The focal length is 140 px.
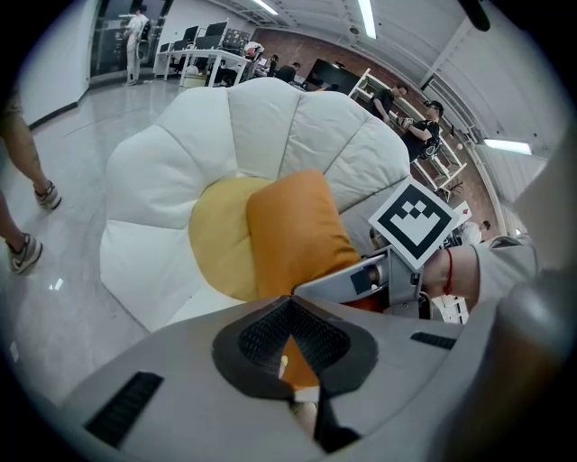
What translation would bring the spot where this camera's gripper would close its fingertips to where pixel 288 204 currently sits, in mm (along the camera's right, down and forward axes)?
(-8, -93, 99)

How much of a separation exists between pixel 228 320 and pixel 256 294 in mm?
179

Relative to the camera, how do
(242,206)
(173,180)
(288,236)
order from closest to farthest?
(288,236) < (173,180) < (242,206)

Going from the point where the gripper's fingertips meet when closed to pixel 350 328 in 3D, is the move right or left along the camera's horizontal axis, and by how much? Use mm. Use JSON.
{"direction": "right", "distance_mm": 24}

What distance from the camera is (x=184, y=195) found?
0.23 meters

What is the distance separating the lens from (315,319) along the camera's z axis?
73mm

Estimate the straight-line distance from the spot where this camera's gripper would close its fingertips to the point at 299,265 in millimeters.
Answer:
64

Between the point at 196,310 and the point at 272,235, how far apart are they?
0.18m

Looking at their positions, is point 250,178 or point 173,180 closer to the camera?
point 173,180

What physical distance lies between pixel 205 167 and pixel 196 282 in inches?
9.63

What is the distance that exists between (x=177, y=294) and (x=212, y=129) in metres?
0.36

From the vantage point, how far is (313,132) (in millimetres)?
354

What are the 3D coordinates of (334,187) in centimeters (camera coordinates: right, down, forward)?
(14.1, -13.2, 39.5)

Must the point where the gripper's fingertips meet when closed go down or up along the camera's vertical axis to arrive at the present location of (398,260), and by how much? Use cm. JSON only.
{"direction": "up", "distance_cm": 2.7}

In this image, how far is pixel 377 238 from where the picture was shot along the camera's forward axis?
122 millimetres

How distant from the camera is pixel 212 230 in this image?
0.25 meters

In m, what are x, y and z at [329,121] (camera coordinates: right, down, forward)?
(0.125, -0.328, 0.337)

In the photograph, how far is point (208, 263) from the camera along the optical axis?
0.22 meters

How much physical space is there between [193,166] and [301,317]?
12.98 inches

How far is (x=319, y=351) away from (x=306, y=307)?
31mm

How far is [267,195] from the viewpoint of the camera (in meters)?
0.24

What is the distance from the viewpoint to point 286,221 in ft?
0.66

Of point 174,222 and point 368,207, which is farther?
point 368,207

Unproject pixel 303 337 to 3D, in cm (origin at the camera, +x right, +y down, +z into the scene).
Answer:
(1.2, 8.0, 8.6)

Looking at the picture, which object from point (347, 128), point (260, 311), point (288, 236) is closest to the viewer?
point (260, 311)

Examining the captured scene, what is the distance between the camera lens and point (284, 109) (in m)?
0.33

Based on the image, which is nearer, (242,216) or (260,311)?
(260,311)
